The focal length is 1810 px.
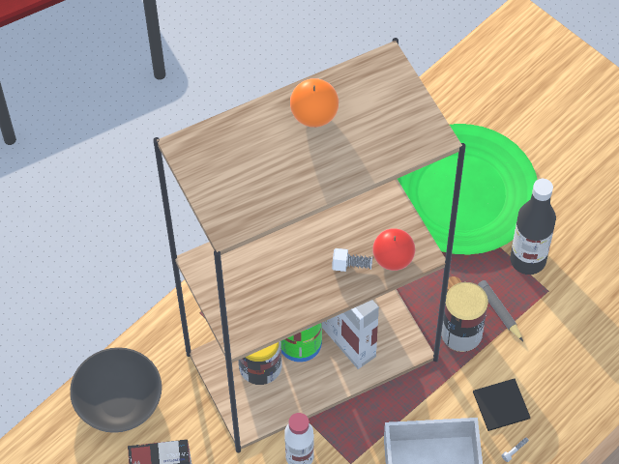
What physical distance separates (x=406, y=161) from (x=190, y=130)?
0.282 metres

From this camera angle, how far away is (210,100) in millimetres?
4196

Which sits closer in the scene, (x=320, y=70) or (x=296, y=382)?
(x=296, y=382)

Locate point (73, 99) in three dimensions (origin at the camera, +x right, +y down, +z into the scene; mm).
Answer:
(-546, -308, 4200)

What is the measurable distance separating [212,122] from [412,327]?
0.694m

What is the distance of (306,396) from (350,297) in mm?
323

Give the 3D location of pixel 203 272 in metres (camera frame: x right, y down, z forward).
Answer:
(-0.152, 0.057, 2.593)

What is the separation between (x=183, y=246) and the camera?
4008 millimetres

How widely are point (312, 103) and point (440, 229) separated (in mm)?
749

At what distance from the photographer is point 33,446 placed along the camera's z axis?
9.242 feet

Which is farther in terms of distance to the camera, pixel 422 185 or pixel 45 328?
pixel 45 328

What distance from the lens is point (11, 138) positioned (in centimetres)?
412.0

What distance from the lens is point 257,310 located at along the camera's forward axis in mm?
2562

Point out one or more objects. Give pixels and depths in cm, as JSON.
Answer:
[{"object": "bowl", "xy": [115, 390], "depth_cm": 285.8}, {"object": "bolt", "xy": [346, 260], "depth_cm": 257.3}]

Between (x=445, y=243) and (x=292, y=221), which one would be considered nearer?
(x=292, y=221)

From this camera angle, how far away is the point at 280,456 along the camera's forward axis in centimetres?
280.5

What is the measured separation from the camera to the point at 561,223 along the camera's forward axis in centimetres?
300.4

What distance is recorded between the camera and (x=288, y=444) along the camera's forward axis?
2.725 m
